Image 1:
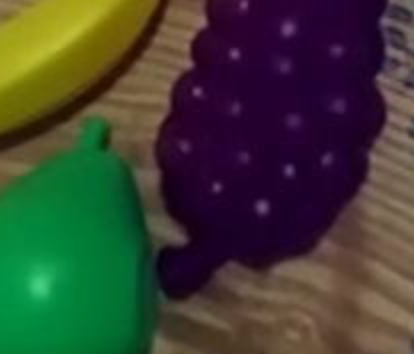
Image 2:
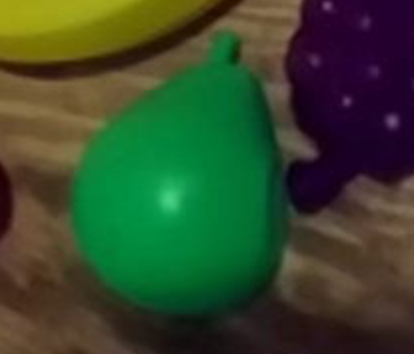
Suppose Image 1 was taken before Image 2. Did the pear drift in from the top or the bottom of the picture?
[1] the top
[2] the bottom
[2] the bottom
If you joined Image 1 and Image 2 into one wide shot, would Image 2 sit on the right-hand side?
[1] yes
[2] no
[2] no
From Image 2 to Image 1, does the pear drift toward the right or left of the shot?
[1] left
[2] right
[1] left
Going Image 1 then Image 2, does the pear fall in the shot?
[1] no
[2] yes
[1] no
